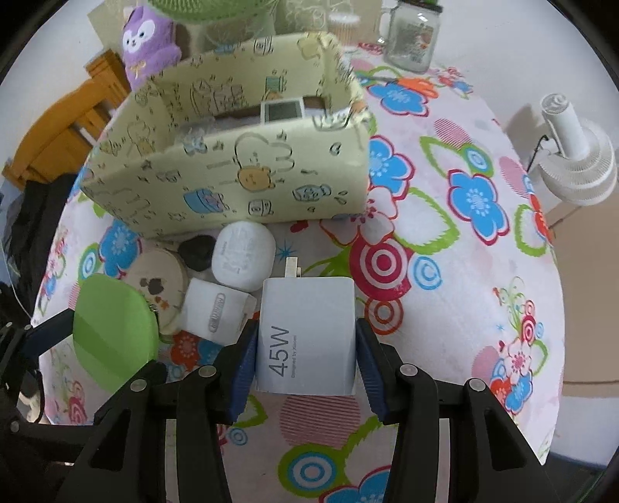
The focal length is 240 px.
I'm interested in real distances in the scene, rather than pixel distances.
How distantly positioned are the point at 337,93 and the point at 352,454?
25.7 centimetres

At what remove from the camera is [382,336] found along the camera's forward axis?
158mm

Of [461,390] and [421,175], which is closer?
[461,390]

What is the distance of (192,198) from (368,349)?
13.4cm

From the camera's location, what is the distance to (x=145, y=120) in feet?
0.512

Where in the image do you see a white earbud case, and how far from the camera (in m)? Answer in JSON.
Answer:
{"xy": [243, 255], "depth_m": 0.162}

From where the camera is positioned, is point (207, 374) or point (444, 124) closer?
point (207, 374)

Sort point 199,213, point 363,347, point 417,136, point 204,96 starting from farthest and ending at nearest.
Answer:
point 417,136 > point 204,96 > point 199,213 > point 363,347

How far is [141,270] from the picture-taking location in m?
0.177

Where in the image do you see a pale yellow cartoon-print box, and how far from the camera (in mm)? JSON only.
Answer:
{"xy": [231, 174], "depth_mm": 119}

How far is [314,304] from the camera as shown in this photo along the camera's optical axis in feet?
0.348

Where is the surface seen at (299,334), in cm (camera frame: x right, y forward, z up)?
(-0.4, 10.1, -3.0)

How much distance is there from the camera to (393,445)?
0.132 meters

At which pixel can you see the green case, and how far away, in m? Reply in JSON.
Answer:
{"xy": [112, 329], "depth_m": 0.094}

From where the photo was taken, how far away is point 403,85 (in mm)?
246

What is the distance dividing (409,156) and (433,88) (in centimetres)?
18.4

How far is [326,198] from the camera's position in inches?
5.90

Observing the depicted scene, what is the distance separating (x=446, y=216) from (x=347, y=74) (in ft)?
0.465

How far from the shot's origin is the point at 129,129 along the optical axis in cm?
13.9

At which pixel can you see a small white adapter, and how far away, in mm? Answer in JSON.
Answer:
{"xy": [217, 313], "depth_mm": 146}

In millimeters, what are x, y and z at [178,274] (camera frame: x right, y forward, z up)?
(-104, 173, -8)

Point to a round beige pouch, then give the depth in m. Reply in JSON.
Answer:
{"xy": [154, 282], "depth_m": 0.172}
